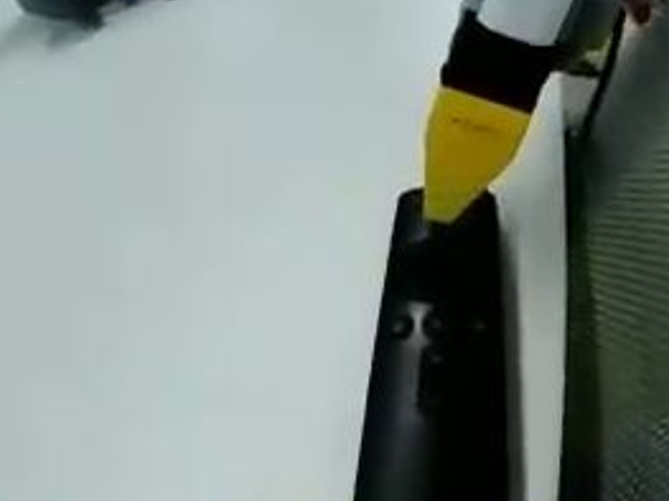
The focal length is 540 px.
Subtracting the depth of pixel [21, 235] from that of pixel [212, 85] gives 8.1 cm.
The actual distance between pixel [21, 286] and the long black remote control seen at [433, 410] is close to 19.5 cm.
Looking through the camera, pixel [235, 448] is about 15.2 cm away.
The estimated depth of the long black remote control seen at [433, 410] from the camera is 12.7 cm.
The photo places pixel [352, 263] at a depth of 19.9 cm.
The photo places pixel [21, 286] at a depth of 21.9 cm.
